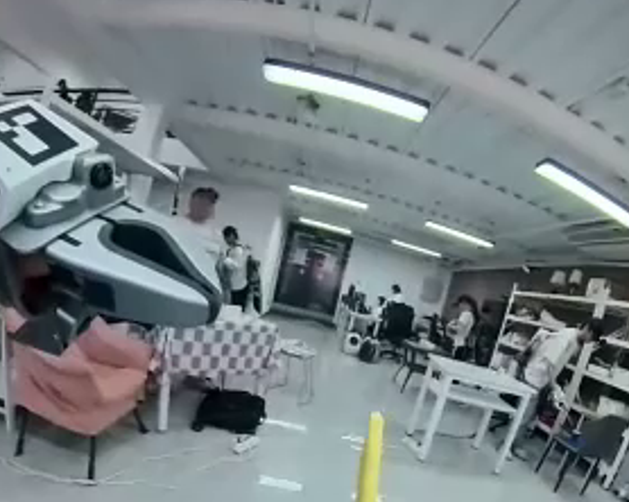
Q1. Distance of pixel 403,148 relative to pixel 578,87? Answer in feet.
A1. 9 feet

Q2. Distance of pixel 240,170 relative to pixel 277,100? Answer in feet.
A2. 9 feet

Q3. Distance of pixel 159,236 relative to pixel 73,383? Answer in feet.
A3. 7 feet

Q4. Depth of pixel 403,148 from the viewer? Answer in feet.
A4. 16 feet

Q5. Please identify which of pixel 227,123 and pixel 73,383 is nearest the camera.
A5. Pixel 73,383

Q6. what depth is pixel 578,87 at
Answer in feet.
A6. 8 feet

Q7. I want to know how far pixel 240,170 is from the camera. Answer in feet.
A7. 24 feet

